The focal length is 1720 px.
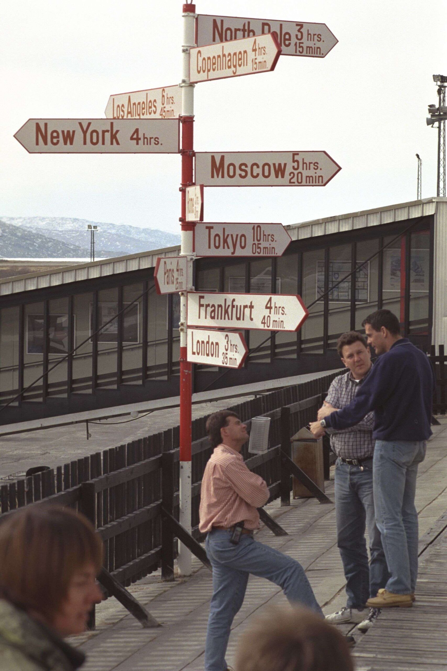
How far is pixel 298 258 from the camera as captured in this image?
1604 inches

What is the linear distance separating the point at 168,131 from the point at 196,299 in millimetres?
1489

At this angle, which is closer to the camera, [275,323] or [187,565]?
[275,323]

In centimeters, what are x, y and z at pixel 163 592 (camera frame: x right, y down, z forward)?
(-53, 225, 1509)

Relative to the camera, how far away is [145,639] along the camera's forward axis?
12.7 meters

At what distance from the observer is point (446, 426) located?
3123cm

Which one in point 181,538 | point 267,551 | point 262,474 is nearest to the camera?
point 267,551

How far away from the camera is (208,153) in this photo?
14.8m

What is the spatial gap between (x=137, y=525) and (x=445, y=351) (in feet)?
76.3

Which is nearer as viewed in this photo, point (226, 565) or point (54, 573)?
point (54, 573)

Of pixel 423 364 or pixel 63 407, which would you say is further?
pixel 63 407

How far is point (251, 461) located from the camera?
1941cm

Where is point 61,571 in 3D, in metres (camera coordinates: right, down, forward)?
(-0.35, 0.51, 3.71)

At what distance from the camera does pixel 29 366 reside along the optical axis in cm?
4253

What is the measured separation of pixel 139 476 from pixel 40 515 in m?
11.2

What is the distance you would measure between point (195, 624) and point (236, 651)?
9.79m

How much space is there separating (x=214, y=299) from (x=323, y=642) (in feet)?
36.6

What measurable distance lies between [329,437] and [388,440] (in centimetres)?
1333

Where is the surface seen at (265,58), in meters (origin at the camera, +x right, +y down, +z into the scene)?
(0.33, -2.16, 13.37)

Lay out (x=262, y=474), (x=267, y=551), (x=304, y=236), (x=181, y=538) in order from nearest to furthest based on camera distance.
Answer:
(x=267, y=551) → (x=181, y=538) → (x=262, y=474) → (x=304, y=236)

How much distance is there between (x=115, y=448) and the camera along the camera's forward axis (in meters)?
14.4

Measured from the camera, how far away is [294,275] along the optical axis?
135 ft

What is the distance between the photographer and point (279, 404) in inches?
890
